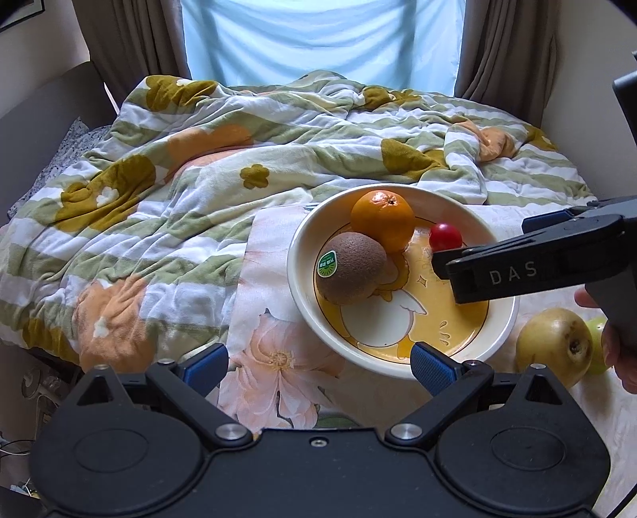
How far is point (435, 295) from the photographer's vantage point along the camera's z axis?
0.780ft

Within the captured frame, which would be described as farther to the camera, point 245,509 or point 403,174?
point 403,174

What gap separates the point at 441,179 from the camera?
1.825 feet

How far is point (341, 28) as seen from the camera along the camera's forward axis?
0.960 metres

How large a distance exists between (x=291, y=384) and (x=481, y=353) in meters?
0.136

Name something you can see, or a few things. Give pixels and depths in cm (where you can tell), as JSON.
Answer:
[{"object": "kiwi", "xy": [352, 269], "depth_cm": 21.1}, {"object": "cream bowl", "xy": [307, 287], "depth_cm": 22.8}, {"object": "red tomato", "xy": [445, 236], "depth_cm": 24.7}, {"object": "green fruit", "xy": [597, 342]}, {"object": "yellow pear", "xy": [554, 346], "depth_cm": 15.6}, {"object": "crumpled green-striped quilt", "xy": [199, 171], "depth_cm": 61.8}]

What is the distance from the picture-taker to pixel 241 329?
0.748ft

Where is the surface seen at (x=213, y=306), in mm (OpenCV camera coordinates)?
(-168, 45, 455)

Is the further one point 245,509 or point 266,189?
point 266,189

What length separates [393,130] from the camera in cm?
78.0

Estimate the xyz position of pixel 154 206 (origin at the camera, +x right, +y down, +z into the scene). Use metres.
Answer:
(-0.402, -0.177, 0.634)

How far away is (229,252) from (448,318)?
0.397 meters

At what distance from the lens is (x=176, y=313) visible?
448mm

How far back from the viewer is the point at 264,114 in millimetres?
698

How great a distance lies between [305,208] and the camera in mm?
320

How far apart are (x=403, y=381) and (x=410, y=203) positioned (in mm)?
175

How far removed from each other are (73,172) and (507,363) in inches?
40.02

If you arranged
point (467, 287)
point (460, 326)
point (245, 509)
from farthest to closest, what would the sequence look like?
point (460, 326)
point (467, 287)
point (245, 509)
